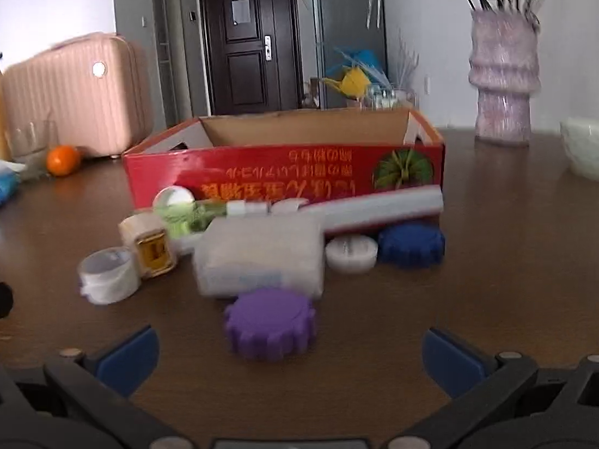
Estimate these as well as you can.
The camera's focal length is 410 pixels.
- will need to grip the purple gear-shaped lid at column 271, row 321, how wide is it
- 5.1 cm
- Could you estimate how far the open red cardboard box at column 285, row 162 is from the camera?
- 37.4 cm
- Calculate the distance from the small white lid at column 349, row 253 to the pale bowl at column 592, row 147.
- 41.2 cm
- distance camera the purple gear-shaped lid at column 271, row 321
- 21.9 cm
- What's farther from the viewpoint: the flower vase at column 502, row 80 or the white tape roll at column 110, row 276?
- the flower vase
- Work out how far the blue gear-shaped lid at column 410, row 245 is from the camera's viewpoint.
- 29.0 cm
